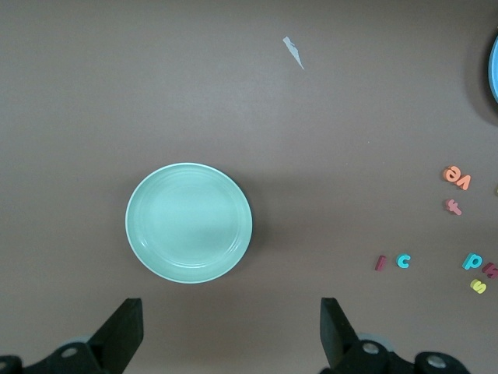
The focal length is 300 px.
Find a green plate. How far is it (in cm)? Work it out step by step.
Pixel: (189, 220)
Opposite edges: (125, 223), (251, 223)
Apparent size = 251 - 125 = 126 px
Real size ~ 19.7 cm
Distance = focal length * real size / apparent size = 300 * 19.7 / 126 = 46.9 cm
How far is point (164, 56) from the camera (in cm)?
45.1
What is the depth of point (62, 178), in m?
0.474
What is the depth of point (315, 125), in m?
0.482
